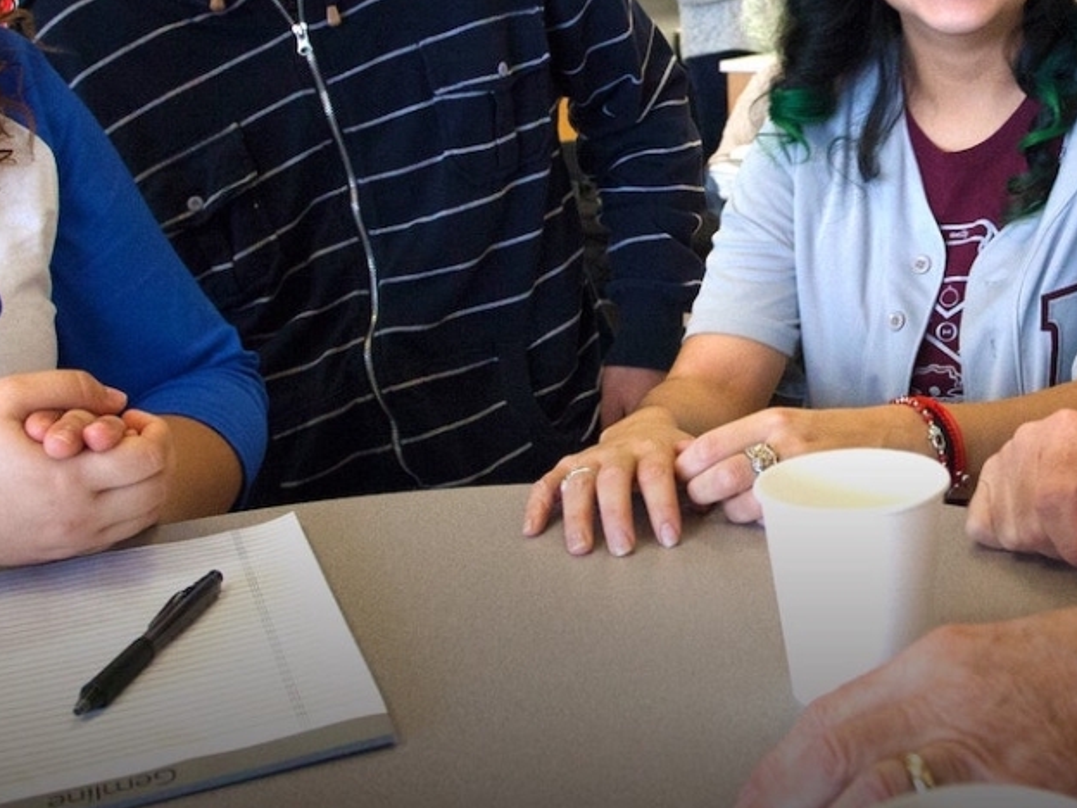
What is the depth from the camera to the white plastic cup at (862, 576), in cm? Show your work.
Edges: (816, 451), (814, 700)
True span parallel to the image plane ≈ 14.4 cm
Span in the image = sqrt((816 - 814)^2 + (700 - 451)^2) = 249 px
Focal length ≈ 1560 px
Depth = focal length * true span / span in the image = 1560 * 14.4 / 249 = 90.2 cm
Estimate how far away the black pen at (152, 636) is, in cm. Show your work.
Edges: (74, 715), (221, 570)
True span parallel to the image plane ≈ 13.3 cm
Span in the image = sqrt((221 - 74)^2 + (715 - 570)^2) = 206 px
Depth = focal length * true span / span in the image = 1560 * 13.3 / 206 = 100.7 cm
